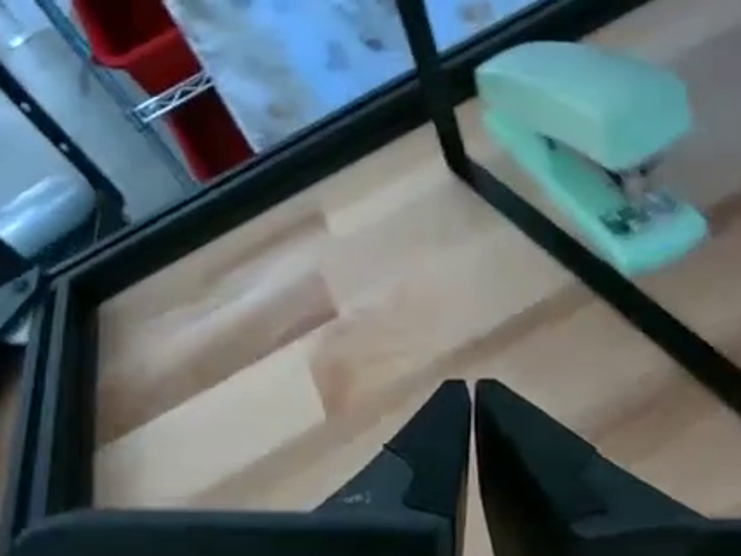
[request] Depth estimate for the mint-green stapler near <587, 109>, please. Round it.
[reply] around 0.18 m
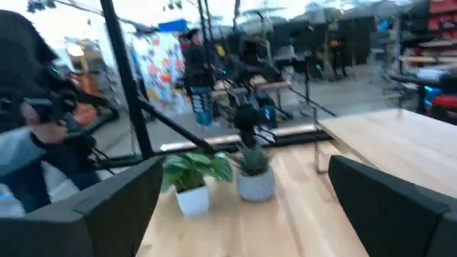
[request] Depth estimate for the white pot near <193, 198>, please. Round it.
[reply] around 0.49 m
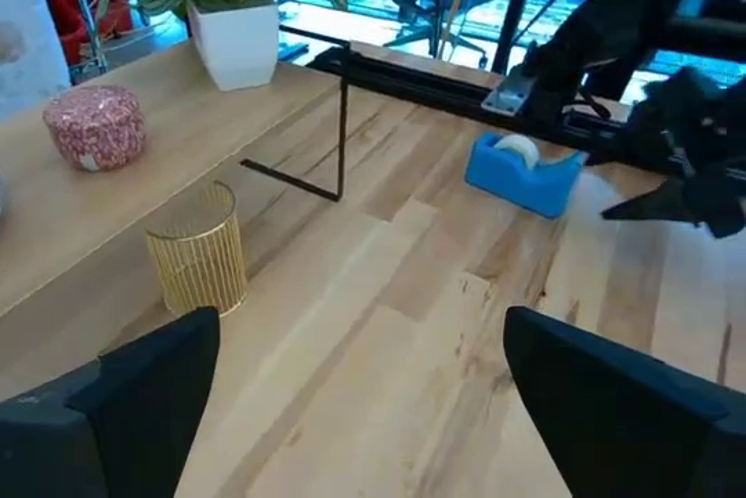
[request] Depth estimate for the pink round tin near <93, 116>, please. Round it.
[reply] around 0.30 m
